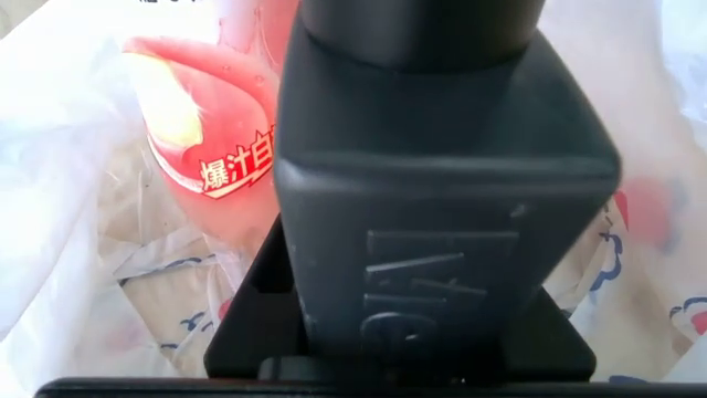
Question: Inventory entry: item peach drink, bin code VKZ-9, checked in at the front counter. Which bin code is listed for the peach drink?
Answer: The bin code listed is VKZ-9.

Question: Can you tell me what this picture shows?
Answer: A dark, blocky object fills the middle of the view, with pink packaging bearing Chinese characters behind it and crinkled, translucent white plastic all around.

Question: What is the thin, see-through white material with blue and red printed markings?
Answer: Plastic sheeting, like a bag

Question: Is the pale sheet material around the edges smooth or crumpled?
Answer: It is crumpled, with many creases and folds.

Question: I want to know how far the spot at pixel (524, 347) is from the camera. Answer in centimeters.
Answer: 7.0

